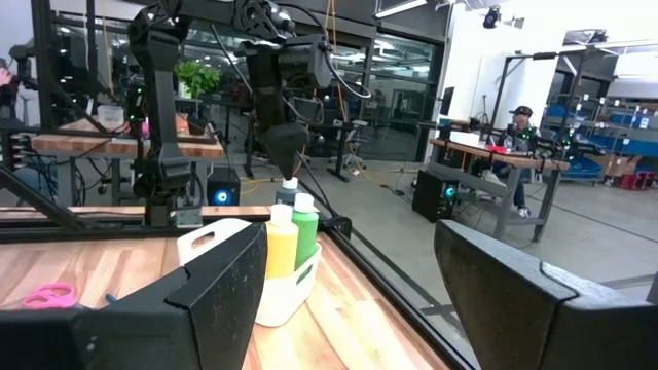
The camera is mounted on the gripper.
Check whether the spot at (x=421, y=138) lies at a greater depth than the spot at (x=272, y=232). (Y/N)
=> Y
By how much does the camera's distance to the spot at (x=581, y=36) exceed its distance to the spot at (x=70, y=245)?
=> 4.09 m
How far is the spot at (x=581, y=36) to the spot at (x=82, y=151)?
=> 6.01 m
Which sits in front relative to the camera, the spot at (x=297, y=69) or the spot at (x=607, y=205)?
=> the spot at (x=297, y=69)
Depth to the spot at (x=82, y=151), please.
=> 1.51 m
The spot at (x=607, y=205) to the spot at (x=70, y=245), how far?
=> 6.48 m
